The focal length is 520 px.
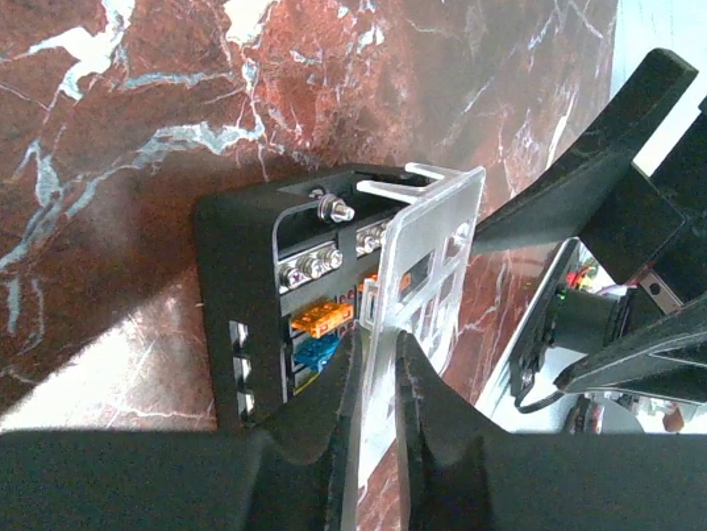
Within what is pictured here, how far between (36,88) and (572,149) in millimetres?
208

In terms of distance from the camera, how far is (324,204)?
15.9 cm

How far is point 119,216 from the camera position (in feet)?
0.435

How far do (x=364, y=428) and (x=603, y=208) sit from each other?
0.614ft

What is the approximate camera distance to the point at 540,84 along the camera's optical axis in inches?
14.82

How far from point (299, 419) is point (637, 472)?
0.198 feet

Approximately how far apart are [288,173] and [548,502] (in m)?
0.159

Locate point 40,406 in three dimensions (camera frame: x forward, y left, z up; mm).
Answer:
(125, 75, -34)

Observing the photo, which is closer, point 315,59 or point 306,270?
point 306,270

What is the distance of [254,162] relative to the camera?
165 mm

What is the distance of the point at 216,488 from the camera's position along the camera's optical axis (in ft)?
0.113

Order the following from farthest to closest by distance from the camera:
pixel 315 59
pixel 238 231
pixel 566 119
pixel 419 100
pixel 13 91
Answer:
pixel 566 119, pixel 419 100, pixel 315 59, pixel 238 231, pixel 13 91

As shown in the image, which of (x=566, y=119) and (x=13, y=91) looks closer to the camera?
(x=13, y=91)

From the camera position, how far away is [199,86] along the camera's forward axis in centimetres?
14.4

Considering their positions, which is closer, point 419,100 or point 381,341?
point 381,341

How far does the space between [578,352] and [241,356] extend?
433mm

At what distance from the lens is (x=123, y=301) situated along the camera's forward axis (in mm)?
138

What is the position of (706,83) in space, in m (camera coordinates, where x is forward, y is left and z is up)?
(0.577, -0.411, 0.212)

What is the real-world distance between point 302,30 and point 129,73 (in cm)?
6.5

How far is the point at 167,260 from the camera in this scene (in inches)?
5.76

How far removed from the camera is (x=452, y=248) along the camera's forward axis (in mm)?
179

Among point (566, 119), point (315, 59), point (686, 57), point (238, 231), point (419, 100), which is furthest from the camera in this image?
point (686, 57)

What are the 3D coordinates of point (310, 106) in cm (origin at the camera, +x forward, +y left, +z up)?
(18.1, 1.5, 5.5)
